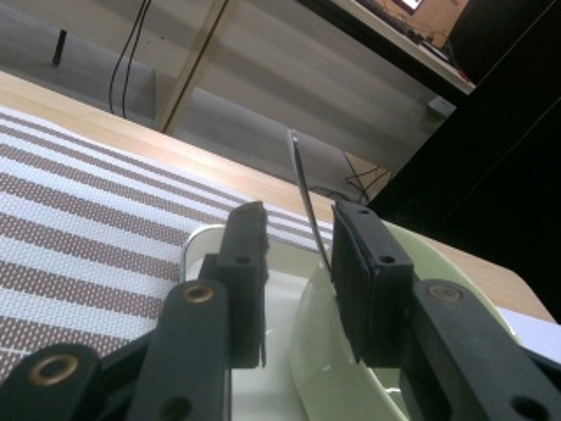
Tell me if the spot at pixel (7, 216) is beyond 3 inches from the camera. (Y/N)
Y.
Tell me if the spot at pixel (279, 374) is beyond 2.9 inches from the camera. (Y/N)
Y.
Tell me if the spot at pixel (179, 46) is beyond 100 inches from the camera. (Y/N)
N.
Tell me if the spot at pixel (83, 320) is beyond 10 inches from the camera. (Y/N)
N.
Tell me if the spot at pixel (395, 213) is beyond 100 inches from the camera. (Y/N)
N.
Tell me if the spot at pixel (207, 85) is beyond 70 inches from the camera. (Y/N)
N.
